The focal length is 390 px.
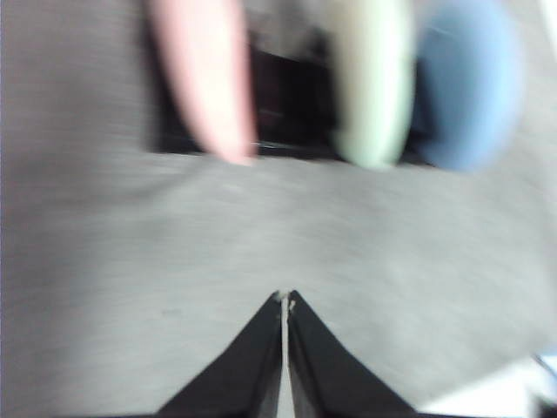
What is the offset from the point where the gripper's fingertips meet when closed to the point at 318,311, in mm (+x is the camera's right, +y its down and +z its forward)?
(33, 72, 270)

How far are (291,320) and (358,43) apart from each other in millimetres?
255

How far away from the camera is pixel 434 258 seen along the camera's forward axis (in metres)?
0.498

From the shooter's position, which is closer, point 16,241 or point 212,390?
point 212,390

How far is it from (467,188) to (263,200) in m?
0.335

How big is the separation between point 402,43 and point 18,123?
29.2 cm

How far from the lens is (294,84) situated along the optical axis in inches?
17.03

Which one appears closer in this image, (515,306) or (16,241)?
(16,241)

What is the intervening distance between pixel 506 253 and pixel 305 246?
346 millimetres

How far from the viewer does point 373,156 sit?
344mm

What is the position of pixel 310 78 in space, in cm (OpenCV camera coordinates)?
(2.7, -14.3, 43.2)

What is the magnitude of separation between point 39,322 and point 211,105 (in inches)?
7.59

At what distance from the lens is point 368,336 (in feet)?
1.364

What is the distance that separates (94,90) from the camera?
0.339 meters

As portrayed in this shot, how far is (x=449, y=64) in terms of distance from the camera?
15.72 inches

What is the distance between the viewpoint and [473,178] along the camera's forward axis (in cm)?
58.2

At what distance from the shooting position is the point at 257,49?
40.6 cm

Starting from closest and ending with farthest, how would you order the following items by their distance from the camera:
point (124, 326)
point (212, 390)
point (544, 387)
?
point (212, 390), point (124, 326), point (544, 387)

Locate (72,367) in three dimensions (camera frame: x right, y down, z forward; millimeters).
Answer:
(-149, 111, 279)

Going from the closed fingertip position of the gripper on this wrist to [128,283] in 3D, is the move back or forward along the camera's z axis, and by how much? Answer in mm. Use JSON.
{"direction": "forward", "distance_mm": 188}

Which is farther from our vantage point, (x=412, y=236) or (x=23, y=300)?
(x=412, y=236)

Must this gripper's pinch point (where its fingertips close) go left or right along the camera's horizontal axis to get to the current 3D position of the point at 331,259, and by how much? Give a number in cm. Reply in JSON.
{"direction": "right", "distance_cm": 4.7}

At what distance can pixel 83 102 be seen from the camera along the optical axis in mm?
332

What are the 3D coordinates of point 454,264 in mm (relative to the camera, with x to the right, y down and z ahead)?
(219, 71, 514)

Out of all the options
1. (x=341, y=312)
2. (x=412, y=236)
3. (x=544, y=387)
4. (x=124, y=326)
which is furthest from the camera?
(x=544, y=387)

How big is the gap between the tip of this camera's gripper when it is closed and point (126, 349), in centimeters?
22.6

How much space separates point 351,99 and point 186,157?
6.17 inches
